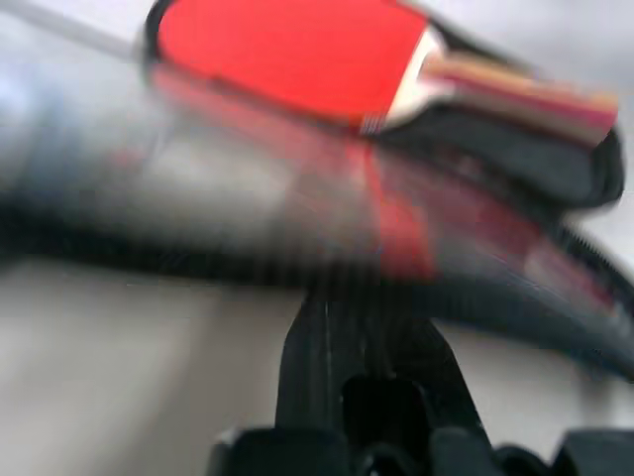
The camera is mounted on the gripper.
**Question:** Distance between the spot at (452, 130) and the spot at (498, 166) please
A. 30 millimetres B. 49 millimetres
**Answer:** A. 30 millimetres

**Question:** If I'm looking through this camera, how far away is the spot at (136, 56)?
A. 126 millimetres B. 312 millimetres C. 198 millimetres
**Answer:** C. 198 millimetres

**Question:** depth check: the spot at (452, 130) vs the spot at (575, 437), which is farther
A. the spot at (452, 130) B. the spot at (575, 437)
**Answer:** A. the spot at (452, 130)

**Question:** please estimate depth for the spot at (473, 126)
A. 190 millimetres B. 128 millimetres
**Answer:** A. 190 millimetres

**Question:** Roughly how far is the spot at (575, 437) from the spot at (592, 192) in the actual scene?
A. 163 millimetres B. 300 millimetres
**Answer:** A. 163 millimetres

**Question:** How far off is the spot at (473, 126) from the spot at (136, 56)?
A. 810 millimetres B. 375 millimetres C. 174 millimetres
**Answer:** C. 174 millimetres

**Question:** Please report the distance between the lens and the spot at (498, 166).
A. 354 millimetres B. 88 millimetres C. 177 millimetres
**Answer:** C. 177 millimetres

